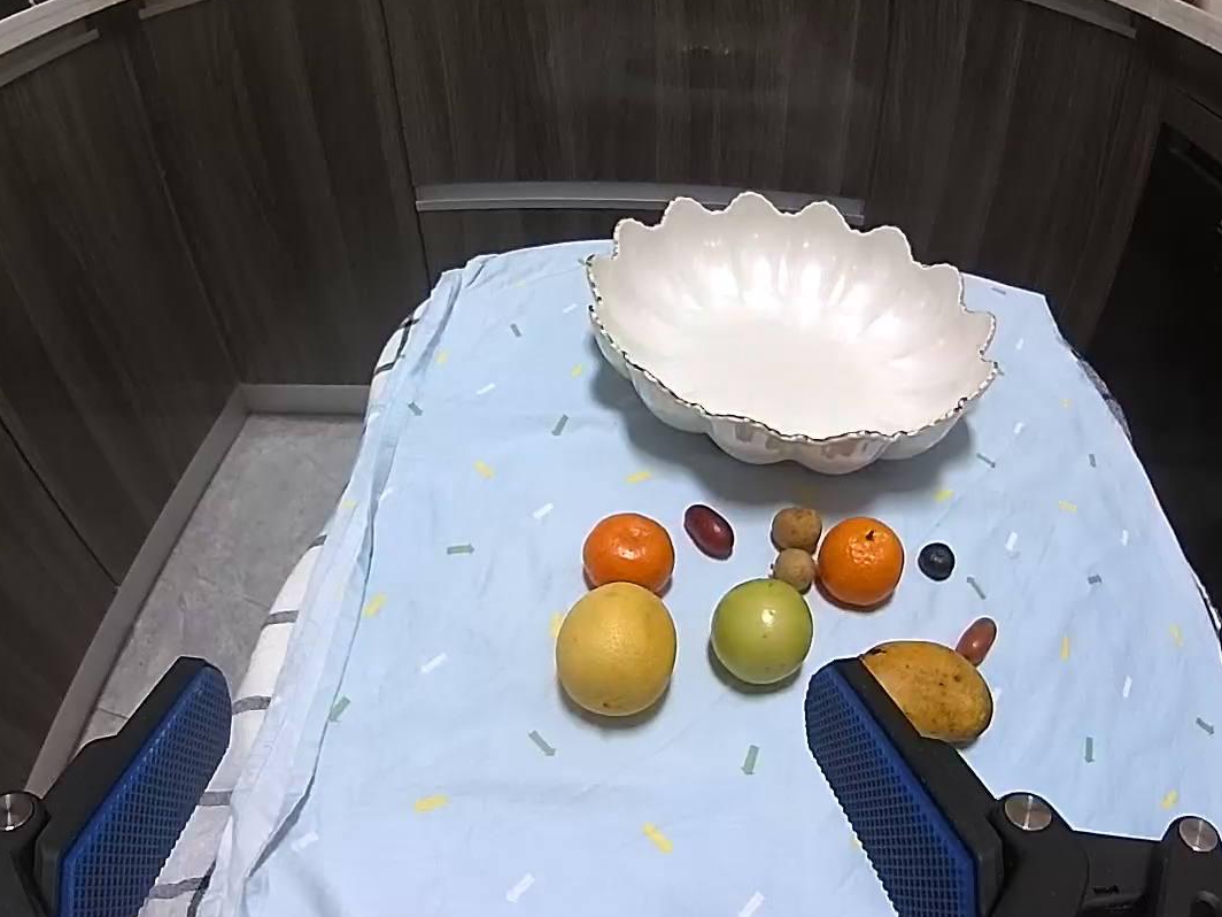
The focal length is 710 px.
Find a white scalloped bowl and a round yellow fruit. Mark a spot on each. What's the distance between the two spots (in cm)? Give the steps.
White scalloped bowl: pixel (771, 332), depth ≈ 50.4 cm
Round yellow fruit: pixel (618, 644), depth ≈ 28.6 cm
Gap across the image ≈ 23.0 cm
Depth gap = 50.4 - 28.6 = 21.8 cm
Distance = sqrt(gap across the image^2 + depth gap^2) = sqrt(23.0^2 + 21.8^2) = 31.7 cm
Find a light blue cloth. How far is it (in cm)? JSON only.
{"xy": [490, 892], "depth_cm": 25.4}
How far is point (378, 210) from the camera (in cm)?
89.3
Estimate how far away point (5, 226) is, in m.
0.60
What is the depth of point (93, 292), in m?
0.77
